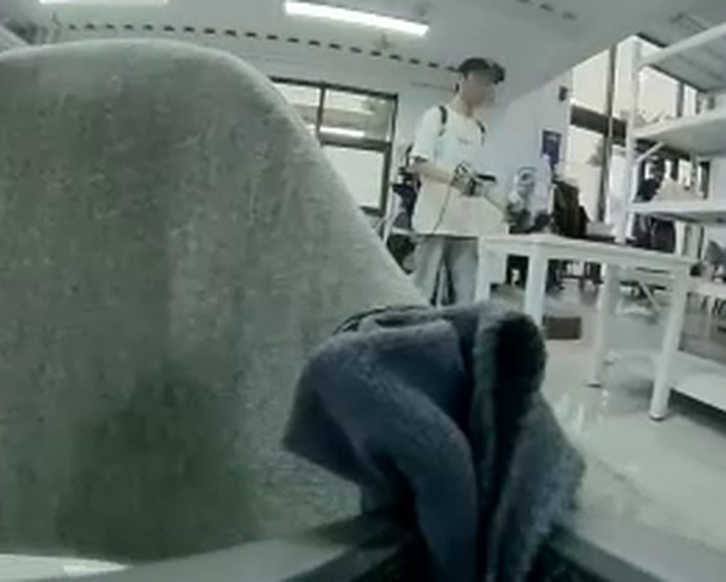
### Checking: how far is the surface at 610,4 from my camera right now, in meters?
2.72 metres.

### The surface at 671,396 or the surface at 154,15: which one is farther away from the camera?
The surface at 154,15.

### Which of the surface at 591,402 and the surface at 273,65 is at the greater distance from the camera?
The surface at 273,65.

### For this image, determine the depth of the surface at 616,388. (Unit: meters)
2.05 metres.

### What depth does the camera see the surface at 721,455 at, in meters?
1.19 metres.

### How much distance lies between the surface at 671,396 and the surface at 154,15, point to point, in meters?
5.79 metres.

